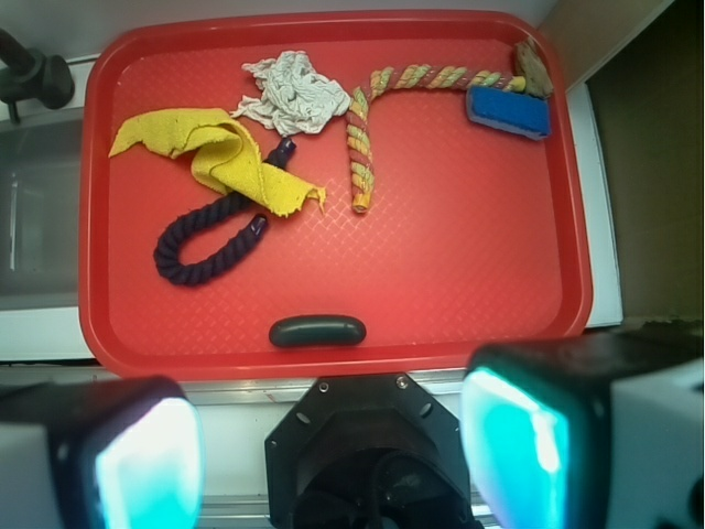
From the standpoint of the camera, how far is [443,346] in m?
0.290

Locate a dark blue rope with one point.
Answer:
[170, 252]

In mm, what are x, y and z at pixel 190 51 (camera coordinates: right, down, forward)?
(-132, -199, 319)

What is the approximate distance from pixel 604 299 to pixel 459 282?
0.442ft

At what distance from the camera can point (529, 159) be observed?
1.006ft

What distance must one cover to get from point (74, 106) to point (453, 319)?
392 mm

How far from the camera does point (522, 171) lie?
0.305 m

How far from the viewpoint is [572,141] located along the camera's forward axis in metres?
0.294

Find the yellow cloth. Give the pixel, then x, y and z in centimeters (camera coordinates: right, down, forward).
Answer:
(226, 161), at (-8.3, -8.3, 27.6)

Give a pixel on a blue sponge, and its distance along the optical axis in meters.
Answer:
[506, 111], 0.297 meters

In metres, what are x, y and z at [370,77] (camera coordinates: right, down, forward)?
(0.030, -0.163, 0.303)

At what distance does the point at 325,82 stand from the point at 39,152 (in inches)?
10.75

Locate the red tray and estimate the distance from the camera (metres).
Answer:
(473, 276), 0.298 metres

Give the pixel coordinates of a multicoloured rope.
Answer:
[362, 144]

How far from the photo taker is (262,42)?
1.041 ft

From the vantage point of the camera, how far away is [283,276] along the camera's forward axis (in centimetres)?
29.7

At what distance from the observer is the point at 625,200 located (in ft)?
0.976

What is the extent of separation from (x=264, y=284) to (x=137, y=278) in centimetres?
10.8

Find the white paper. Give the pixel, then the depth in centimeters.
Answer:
[294, 93], 30.1 centimeters

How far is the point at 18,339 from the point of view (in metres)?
0.303
